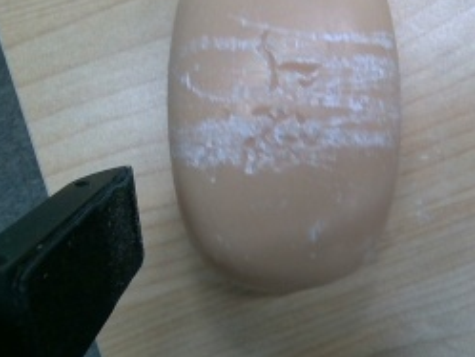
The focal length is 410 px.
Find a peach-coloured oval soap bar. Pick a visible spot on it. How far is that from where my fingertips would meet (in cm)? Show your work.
Where the fingertips would meet: pixel (339, 197), depth ≈ 11.2 cm
Peach-coloured oval soap bar: pixel (283, 125), depth ≈ 9.3 cm
Forward = object depth − fingertip depth = 9.3 − 11.2 = -1.9 cm
Right of the fingertips ≈ -1.4 cm
Down from the fingertips ≈ -1.7 cm
Distance = √(forward² + right² + down²) = √((-1.9)² + (-1.4)² + (-1.7)²) = 2.9 cm
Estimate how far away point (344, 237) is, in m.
0.10
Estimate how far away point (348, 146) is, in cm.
9.4
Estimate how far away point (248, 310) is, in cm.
12.1
